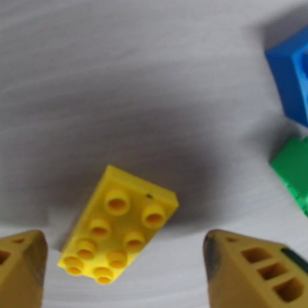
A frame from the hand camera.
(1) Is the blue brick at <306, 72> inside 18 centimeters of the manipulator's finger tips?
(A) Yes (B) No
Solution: (A) Yes
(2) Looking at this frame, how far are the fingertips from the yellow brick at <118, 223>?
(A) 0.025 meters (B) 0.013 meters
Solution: (B) 0.013 meters
